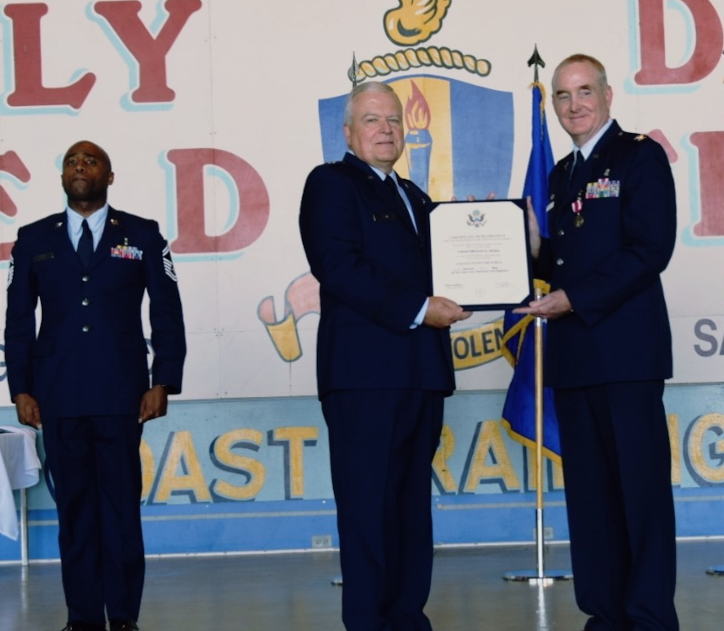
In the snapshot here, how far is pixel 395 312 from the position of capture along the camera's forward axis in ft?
10.4

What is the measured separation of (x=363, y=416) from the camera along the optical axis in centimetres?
326

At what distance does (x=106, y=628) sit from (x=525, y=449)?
3042mm

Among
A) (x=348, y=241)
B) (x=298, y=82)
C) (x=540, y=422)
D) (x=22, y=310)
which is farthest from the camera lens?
(x=298, y=82)

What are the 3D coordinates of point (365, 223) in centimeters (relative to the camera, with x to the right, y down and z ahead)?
(1, -24, 331)

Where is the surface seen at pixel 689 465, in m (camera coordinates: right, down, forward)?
(1.71, 0.78, 6.51)

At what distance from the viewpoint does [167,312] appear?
4148mm

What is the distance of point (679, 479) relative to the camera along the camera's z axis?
6.50 m

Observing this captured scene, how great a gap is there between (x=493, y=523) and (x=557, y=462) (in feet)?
2.14

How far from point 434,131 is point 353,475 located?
3783mm

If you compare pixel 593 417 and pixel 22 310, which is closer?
pixel 593 417

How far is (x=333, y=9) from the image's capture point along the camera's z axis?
22.3 feet

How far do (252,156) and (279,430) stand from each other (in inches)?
57.7

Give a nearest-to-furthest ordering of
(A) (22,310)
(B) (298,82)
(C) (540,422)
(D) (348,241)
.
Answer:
(D) (348,241) → (A) (22,310) → (C) (540,422) → (B) (298,82)

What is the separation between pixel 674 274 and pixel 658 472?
3433 millimetres

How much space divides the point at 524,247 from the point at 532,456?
10.8 feet

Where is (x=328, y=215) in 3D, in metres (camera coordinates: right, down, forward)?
(-0.09, -0.26, 3.28)

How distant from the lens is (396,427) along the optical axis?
3.26 metres

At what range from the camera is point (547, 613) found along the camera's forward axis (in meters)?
4.17

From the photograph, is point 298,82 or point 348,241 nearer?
point 348,241

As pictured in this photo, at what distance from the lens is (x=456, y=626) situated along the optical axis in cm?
396

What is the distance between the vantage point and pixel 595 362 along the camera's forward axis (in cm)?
330

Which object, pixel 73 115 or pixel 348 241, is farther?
pixel 73 115
